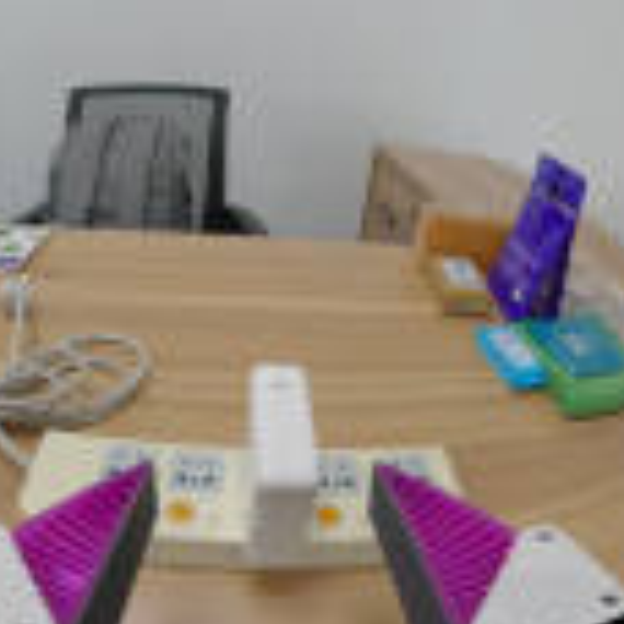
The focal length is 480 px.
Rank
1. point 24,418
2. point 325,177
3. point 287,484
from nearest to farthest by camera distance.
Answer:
point 287,484
point 24,418
point 325,177

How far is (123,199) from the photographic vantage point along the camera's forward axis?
3.069ft

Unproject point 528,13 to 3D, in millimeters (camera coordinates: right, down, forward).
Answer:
(712, -921, 1178)

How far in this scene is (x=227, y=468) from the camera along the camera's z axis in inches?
10.85

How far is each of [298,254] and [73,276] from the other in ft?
0.938

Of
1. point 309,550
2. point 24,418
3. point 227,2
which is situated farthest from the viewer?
point 227,2

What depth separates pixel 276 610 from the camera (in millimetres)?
230

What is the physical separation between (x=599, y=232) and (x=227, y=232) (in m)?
0.907

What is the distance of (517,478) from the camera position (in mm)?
336

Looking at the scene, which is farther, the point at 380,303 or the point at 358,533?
the point at 380,303

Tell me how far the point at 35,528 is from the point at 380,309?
0.462 meters

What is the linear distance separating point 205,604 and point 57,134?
5.504ft

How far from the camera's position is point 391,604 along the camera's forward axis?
9.44 inches

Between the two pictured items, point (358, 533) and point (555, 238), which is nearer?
point (358, 533)

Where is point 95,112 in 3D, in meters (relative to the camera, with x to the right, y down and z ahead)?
(-0.523, -0.489, 1.016)

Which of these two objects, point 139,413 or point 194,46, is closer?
point 139,413

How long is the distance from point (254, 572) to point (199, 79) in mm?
1567

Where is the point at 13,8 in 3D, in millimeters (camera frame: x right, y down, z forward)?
(-1010, -1049, 1157)

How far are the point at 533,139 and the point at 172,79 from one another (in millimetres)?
1187

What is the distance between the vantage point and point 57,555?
9.1cm

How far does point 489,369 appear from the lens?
459mm

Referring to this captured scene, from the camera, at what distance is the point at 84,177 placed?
91.5 cm

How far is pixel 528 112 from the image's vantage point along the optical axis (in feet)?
4.182
